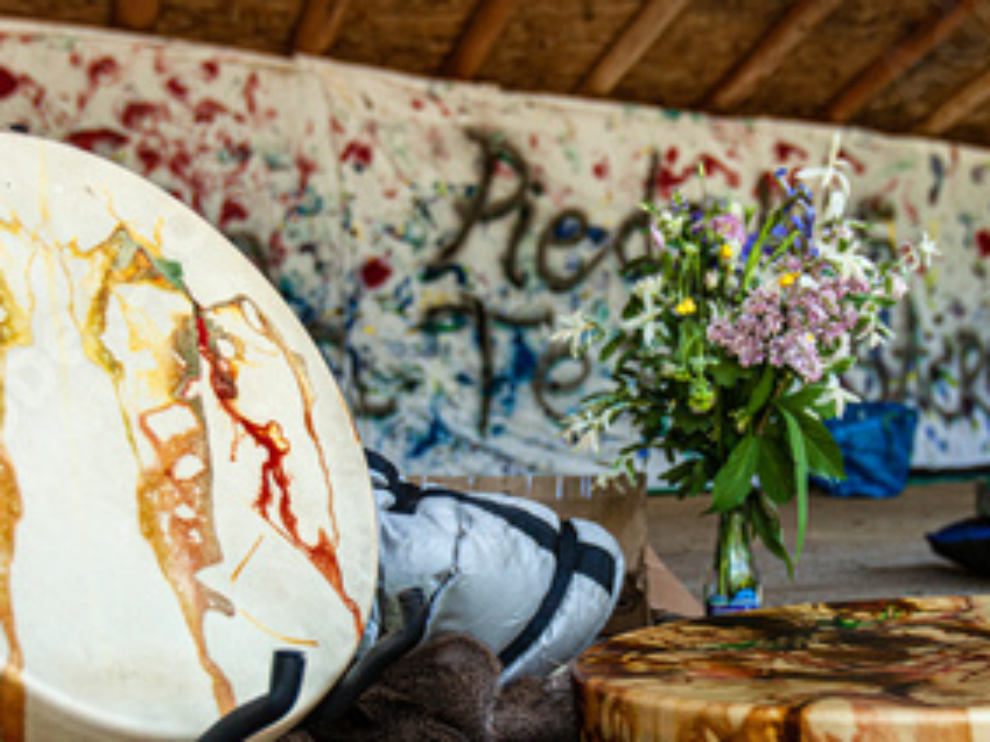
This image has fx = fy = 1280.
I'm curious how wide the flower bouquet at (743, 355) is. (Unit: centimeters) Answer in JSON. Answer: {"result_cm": 23.7}
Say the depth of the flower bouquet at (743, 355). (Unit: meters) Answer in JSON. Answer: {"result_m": 1.031}
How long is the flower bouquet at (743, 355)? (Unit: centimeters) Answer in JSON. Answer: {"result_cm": 36.8}
